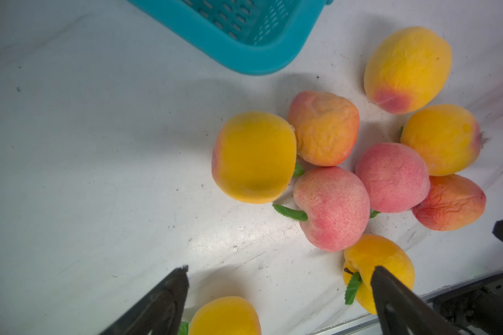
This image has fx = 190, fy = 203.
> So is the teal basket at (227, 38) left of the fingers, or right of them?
For the teal basket at (227, 38), it's left.
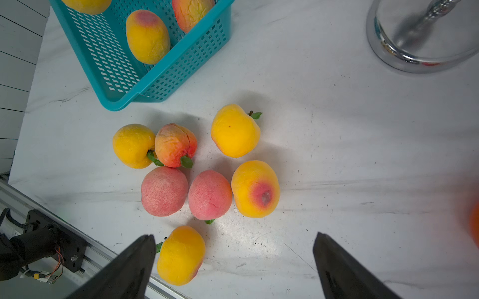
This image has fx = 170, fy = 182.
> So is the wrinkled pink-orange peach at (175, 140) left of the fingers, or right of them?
For the wrinkled pink-orange peach at (175, 140), it's left.
